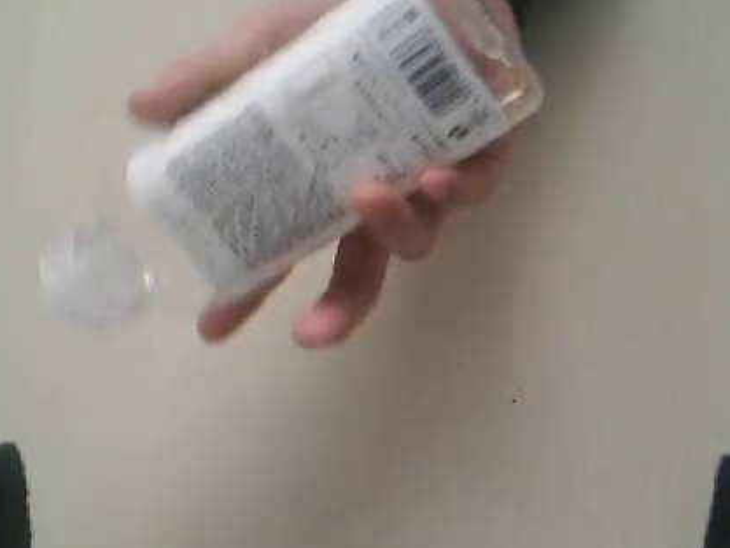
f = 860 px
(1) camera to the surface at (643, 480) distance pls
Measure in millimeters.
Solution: About 353 millimeters from the camera.
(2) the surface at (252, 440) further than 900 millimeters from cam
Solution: no
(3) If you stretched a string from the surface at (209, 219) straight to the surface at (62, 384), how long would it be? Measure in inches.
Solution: Around 10.5 inches, point to point.
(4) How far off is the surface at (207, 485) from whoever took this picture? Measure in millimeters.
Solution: Roughly 437 millimeters.
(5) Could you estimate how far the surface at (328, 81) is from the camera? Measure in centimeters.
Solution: 24.5 centimeters or so.
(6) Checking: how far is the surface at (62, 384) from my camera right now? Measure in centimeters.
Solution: About 48.4 centimeters from the camera.
